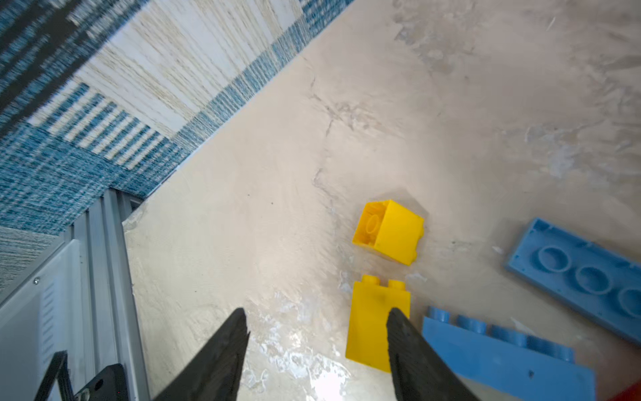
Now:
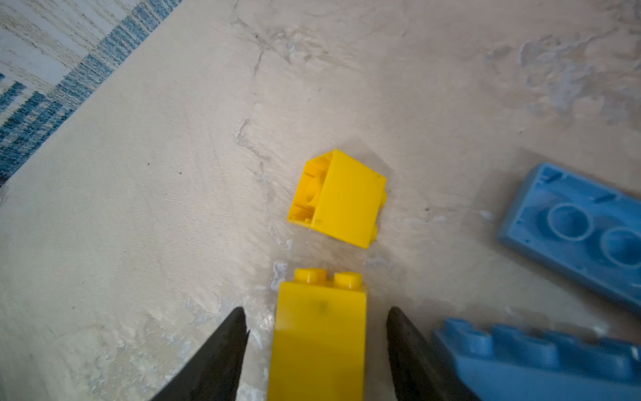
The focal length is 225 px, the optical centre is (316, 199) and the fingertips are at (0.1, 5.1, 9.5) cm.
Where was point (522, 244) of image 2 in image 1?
[519, 272]
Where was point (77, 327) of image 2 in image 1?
[198, 305]
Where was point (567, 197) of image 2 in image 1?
[553, 241]
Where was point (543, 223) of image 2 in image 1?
[535, 258]
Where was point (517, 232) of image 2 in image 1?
[516, 263]
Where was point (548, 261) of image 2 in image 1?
[537, 284]
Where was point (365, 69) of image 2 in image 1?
[408, 138]
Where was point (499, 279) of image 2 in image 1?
[506, 296]
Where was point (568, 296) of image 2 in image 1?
[557, 313]
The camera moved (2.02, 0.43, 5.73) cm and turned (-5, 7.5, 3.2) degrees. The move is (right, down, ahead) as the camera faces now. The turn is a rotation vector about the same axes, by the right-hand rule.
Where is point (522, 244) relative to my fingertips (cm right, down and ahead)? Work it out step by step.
Match in image 1: (519, 272)
Lens distortion: small
With the camera's turn undone = (519, 272) rotated by (5, -7.5, -3.2) degrees = (470, 236)
Disparity in x = 470 - 522 = -52 px
Pixels from centre = 470 - 316 = 154 px
Depth = (focal length * move right - pixels from centre * move ahead) / disparity = (225 * 2.02 - 154 * 5.73) / (-52) = (454.5 - 882.42) / (-52) = -427.92 / (-52) = 8.2 cm
Right of the camera = (x - centre x) * depth / focal length = (522 - 316) * 8.2 / 225 = 7.5 cm
Down from the camera = (y - centre y) * depth / focal length = (244 - 199) * 8.2 / 225 = 1.6 cm
From the fingertips = (right, down, depth) - fingertips = (7.5, 1.6, 8.2) - (0.1, 5.1, 9.5) = (7.4, -3.5, -1.3) cm
Is that point where the fingertips would close? no
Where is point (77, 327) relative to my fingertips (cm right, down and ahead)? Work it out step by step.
Match in image 1: (198, 305)
Lens distortion: small
With the camera's turn undone = (198, 305) rotated by (5, -7.5, -3.2) degrees = (169, 297)
Disparity in x = 169 - 77 = 92 px
Pixels from centre = 169 - 316 = -147 px
Depth = (focal length * move right - pixels from centre * move ahead) / disparity = (225 * 2.02 - (-147) * 5.73) / 92 = (454.5 - (-842.31)) / 92 = 1296.81 / 92 = 14.1 cm
Right of the camera ~ -15.0 cm
Down from the camera ~ 7.5 cm
From the fingertips = (right, down, depth) - fingertips = (-15.0, 7.5, 14.1) - (0.1, 5.1, 9.5) = (-15.1, 2.4, 4.6) cm
Is that point where the fingertips would close? no
